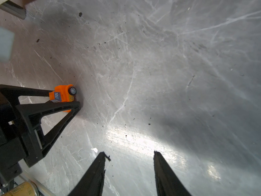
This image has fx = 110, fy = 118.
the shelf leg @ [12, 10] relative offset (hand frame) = 25.9 cm left / 13.6 cm up / 24.1 cm forward
